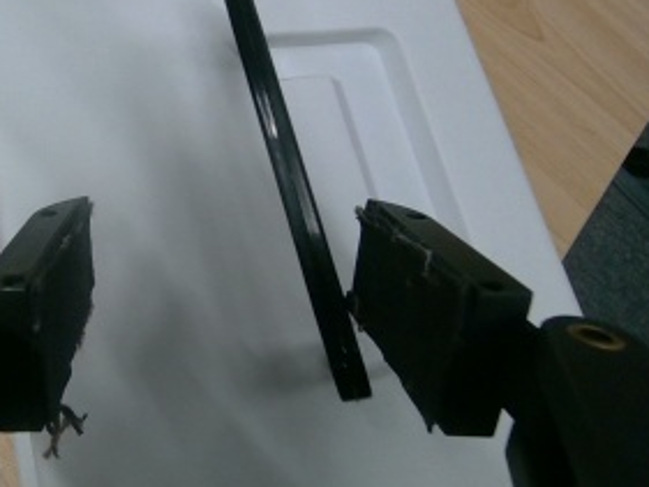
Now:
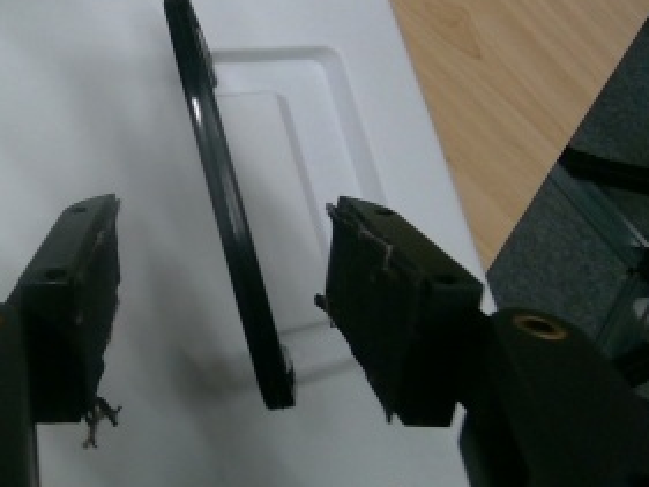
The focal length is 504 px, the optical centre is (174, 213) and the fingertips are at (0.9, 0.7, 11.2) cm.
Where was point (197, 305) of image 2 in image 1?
[256, 295]
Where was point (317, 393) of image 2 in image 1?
[385, 388]
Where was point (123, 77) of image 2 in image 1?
[174, 63]
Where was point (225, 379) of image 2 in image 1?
[290, 371]
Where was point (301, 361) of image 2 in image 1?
[364, 355]
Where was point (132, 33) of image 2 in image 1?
[183, 19]
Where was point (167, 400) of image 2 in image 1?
[222, 394]
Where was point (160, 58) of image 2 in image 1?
[212, 44]
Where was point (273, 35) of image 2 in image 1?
[327, 18]
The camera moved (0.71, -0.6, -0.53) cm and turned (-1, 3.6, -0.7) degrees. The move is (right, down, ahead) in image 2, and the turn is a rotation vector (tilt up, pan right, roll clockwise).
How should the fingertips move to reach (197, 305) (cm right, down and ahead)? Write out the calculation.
Same point in image 1: (256, 295)
Lens distortion: small
With the camera's turn undone = (256, 295) rotated by (1, -3.6, 0.7) degrees = (223, 286)
Shift in x = 223 − 197 = 26 px
Pixels from centre = 223 − 174 = 49 px
Depth = (focal length × move right − pixels from centre × move ahead) / shift = (504 × 0.71 − 49 × (-0.53)) / 26 = (357.84 − (-25.97)) / 26 = 383.81 / 26 = 14.8 cm
Right of the camera = (x − centre x) × depth / focal length = (197 − 174) × 14.8 / 504 = 0.7 cm
Down from the camera = (y − centre y) × depth / focal length = (305 − 213) × 14.8 / 504 = 2.7 cm
From the fingertips = (right, down, depth) − fingertips = (0.7, 2.7, 14.8) − (0.9, 0.7, 11.2) = (-0.2, 2.0, 3.6) cm
Would the fingertips close on that exact spot? no
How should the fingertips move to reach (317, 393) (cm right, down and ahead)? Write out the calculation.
Same point in image 1: (385, 388)
Lens distortion: small
With the camera's turn undone = (385, 388) rotated by (1, -3.6, 0.7) degrees = (346, 377)
Shift in x = 346 − 317 = 29 px
Pixels from centre = 346 − 174 = 172 px
Depth = (focal length × move right − pixels from centre × move ahead) / shift = (504 × 0.71 − 172 × (-0.53)) / 29 = (357.84 − (-91.16)) / 29 = 449 / 29 = 15.5 cm
Right of the camera = (x − centre x) × depth / focal length = (317 − 174) × 15.5 / 504 = 4.4 cm
Down from the camera = (y − centre y) × depth / focal length = (393 − 213) × 15.5 / 504 = 5.5 cm
From the fingertips = (right, down, depth) − fingertips = (4.4, 5.5, 15.5) − (0.9, 0.7, 11.2) = (3.5, 4.8, 4.3) cm
Would the fingertips close on that exact spot? no
